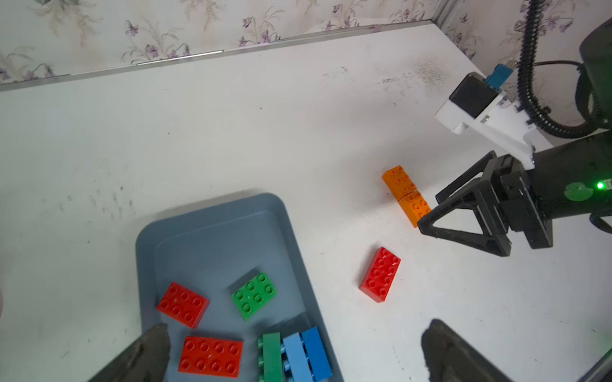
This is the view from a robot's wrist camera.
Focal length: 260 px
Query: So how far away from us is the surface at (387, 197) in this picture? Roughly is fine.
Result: 44 centimeters
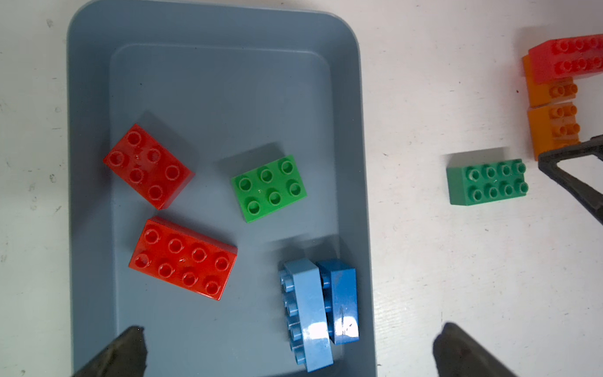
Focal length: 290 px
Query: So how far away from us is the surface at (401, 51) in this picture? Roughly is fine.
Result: 26 centimeters
